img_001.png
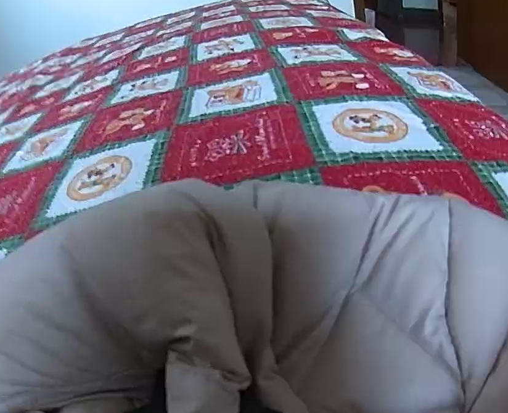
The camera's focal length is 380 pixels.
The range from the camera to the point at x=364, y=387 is 0.100 metres.
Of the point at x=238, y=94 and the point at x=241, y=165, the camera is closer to the point at x=241, y=165.
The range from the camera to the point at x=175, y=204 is 0.113 metres.
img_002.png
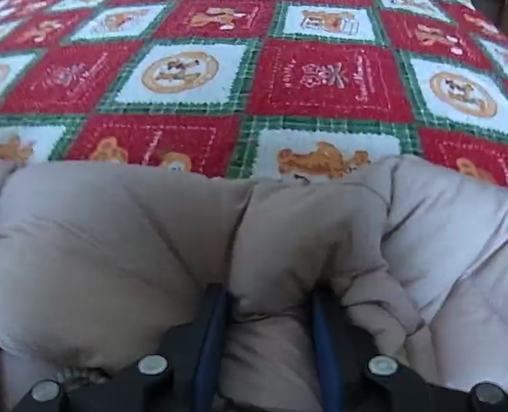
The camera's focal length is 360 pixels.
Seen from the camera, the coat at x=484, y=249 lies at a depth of 0.104 metres.
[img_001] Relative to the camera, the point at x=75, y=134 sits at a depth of 0.327 metres.
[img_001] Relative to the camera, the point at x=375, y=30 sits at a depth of 0.475 metres.
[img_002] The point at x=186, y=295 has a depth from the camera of 0.110 metres.
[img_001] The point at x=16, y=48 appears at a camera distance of 1.644 metres.
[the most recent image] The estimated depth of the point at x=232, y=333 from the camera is 0.103 metres.
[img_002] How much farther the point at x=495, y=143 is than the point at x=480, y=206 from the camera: 0.067 metres.
